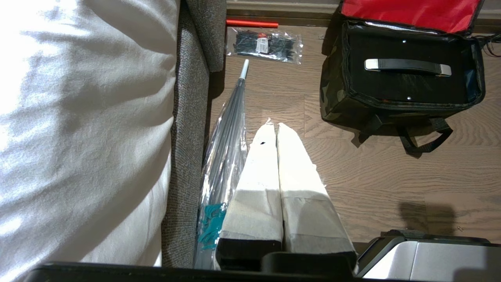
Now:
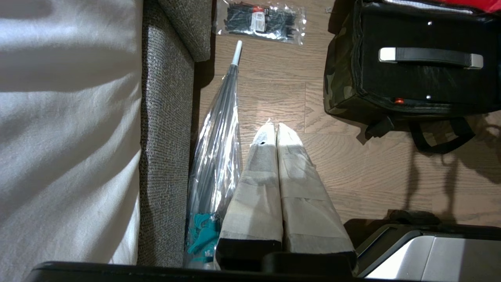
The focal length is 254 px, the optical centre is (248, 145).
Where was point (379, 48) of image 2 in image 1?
[364, 59]
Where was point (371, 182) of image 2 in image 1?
[367, 181]
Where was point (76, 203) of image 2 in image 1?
[136, 126]
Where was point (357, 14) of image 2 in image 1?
[344, 33]
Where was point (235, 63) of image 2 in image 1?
[242, 77]
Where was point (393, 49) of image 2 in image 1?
[376, 60]
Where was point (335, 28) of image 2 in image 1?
[327, 51]
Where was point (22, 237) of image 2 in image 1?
[110, 127]
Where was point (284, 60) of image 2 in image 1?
[285, 76]
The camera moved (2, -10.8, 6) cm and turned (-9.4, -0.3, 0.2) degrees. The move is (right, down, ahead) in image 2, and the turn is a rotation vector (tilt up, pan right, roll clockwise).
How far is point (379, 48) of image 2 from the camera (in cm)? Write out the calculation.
Same point in image 1: (364, 59)
Lens distortion: small
Corrected for the turn = (364, 59) rotated by (9.4, 0.3, -0.2) degrees = (374, 9)
Disparity in y = 9 - 48 = -39 px
Pixels from centre = 9 - 145 = -136 px
Depth = (focal length * move down - pixels from centre * move ahead) / disparity = (254 * (-10.8) - (-136) * 6) / (-39) = (-2743.2 - (-816)) / (-39) = -1927.2 / (-39) = 49.4 cm
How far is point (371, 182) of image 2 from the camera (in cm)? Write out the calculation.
Same point in image 1: (367, 181)
Lens distortion: small
Corrected for the turn = (367, 181) rotated by (9.4, 0.3, -0.2) degrees = (368, 139)
Disparity in y = 139 - 182 = -43 px
Pixels from centre = 139 - 145 = -6 px
Depth = (focal length * move down - pixels from centre * move ahead) / disparity = (254 * (-10.8) - (-6) * 6) / (-43) = (-2743.2 - (-36)) / (-43) = -2707.2 / (-43) = 63.0 cm
